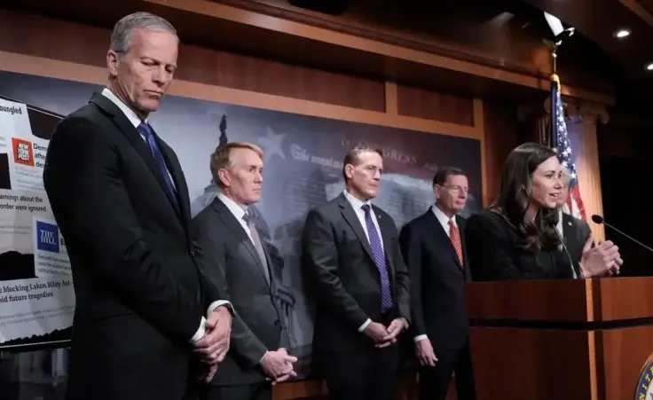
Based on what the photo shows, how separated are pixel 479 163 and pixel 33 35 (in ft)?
9.07

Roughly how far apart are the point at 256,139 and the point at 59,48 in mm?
1017

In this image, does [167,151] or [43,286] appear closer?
[167,151]

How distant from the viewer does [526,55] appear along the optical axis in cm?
416

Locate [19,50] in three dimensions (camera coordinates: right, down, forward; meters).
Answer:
(-1.30, -0.63, 2.74)

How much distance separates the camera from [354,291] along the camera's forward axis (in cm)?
292

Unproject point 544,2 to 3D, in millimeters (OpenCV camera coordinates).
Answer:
(1143, -1038, 3391)

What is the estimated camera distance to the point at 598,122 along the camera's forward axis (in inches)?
212

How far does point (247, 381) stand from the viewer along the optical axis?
2357 mm

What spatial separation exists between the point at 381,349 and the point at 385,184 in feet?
3.90

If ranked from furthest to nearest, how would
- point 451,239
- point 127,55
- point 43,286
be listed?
point 451,239
point 43,286
point 127,55

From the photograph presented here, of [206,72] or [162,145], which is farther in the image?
[206,72]

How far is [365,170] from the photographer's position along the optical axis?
3162 mm

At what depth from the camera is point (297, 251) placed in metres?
3.36

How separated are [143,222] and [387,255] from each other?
6.05 feet

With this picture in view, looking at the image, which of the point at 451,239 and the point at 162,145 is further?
the point at 451,239

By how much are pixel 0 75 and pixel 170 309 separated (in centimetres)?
177

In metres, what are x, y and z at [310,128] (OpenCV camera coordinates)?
(-0.09, -0.39, 3.54)

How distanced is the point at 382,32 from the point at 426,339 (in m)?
1.65

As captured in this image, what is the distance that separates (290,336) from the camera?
3.24 m

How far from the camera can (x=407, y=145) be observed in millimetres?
3926

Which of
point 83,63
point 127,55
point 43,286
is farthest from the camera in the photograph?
point 83,63

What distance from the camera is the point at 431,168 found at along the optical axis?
401 centimetres
